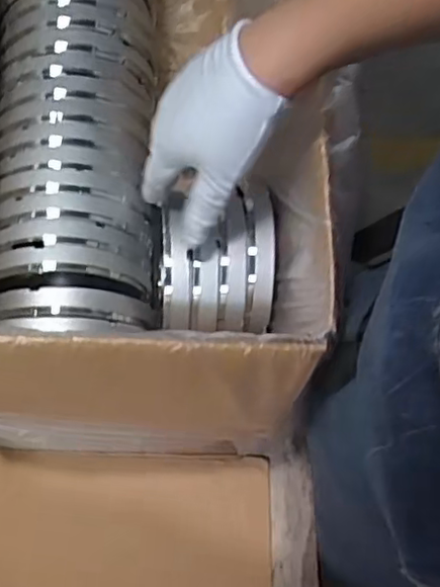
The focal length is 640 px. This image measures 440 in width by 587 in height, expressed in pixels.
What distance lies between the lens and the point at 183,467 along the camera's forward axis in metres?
0.567

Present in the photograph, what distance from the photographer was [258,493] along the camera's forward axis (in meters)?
0.570

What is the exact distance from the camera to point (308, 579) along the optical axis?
571 mm

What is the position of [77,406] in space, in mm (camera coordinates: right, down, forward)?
(-99, 78, 428)

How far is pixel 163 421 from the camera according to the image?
1.482 ft

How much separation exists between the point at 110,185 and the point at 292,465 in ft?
0.986

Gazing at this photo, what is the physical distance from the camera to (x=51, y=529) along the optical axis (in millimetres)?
532

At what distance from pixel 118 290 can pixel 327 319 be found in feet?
0.489

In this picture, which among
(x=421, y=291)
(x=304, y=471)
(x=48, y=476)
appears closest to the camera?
(x=421, y=291)

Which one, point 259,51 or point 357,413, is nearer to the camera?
point 259,51

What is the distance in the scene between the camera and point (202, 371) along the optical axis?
0.406 metres

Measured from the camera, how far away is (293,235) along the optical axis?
46.9 centimetres

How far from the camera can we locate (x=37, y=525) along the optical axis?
20.87 inches

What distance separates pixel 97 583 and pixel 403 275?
385 millimetres

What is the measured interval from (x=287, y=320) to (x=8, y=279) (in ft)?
0.662

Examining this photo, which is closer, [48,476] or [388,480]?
[388,480]

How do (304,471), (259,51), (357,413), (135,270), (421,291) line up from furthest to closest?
1. (304,471)
2. (135,270)
3. (357,413)
4. (259,51)
5. (421,291)

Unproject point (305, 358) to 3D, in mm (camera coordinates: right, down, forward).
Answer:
(50, 41, 406)

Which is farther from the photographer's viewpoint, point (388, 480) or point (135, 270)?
point (135, 270)

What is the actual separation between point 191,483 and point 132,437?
0.379 feet

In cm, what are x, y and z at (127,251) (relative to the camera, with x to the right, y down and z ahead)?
(-7.1, -3.1, 48.5)

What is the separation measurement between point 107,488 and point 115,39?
14.65 inches

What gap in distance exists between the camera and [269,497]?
0.570 meters
